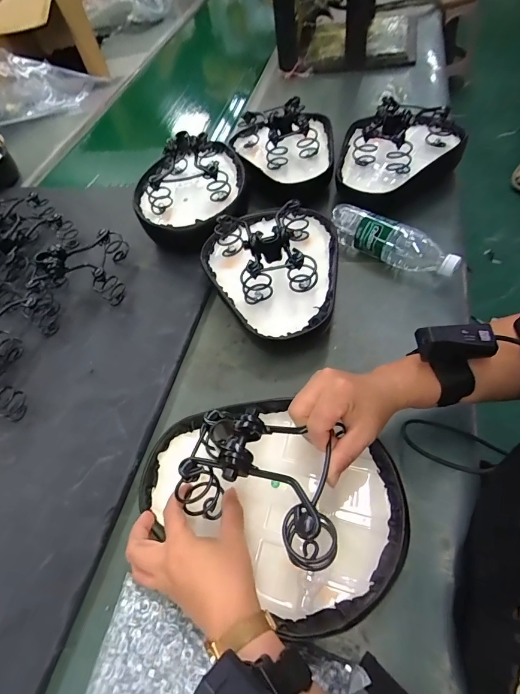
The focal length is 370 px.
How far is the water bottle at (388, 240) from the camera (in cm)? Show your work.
Edges: (331, 219), (459, 266)
Actual size ≈ 23.2 cm
Apparent size = √((459 - 331)² + (266 - 219)²) = 136 px
Distance from the camera = focal length · actual size / apparent size = 370 · 23.2 / 136 = 63.1 cm
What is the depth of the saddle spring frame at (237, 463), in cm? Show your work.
Edges: (178, 467), (337, 543)
Actual size ≈ 17.0 cm
Apparent size = √((337 - 178)² + (543 - 467)²) = 176 px
Distance from the camera = focal length · actual size / apparent size = 370 · 17.0 / 176 = 35.7 cm
